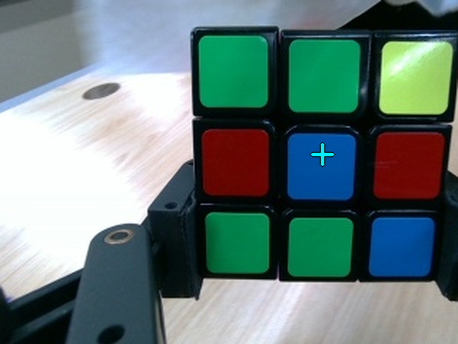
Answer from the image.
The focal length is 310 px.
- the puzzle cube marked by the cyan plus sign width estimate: 6.0 cm
